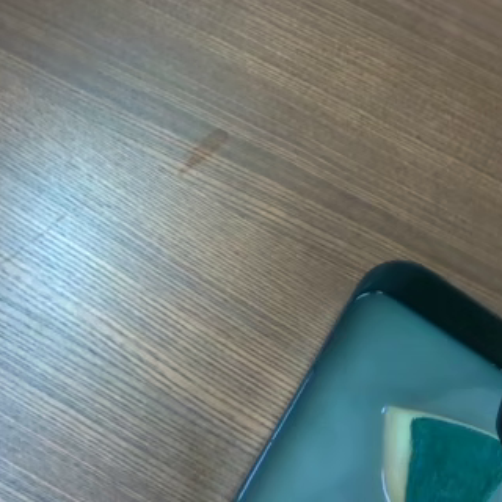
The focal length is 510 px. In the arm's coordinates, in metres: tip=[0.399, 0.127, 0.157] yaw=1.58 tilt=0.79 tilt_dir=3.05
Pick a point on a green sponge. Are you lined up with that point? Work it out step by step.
Green sponge: at (446, 465)
Spot straight below the gripper: (211, 396)
Offset right in the picture ≈ 0.104 m
Offset up in the picture ≈ -0.028 m
Picture right, in the arm's axes = (cos(yaw), sin(yaw)) = (cos(1.58), sin(1.58)) = (-0.009, 1.000)
Picture up, in the arm's axes = (-sin(yaw), cos(yaw)) = (-1.000, -0.009)
Move = offset right × picture right + offset up × picture up = 0.104 × (-0.009, 1.000) + (-0.028) × (-1.000, -0.009) = (0.027, 0.104) m
Target = tip + move = (0.399, 0.127) + (0.027, 0.104) = (0.426, 0.231) m
Distance to move = √(0.027² + 0.104²) = 0.107 m
Lined up (within 0.02 m)? 0.107 ≥ 0.02, so no
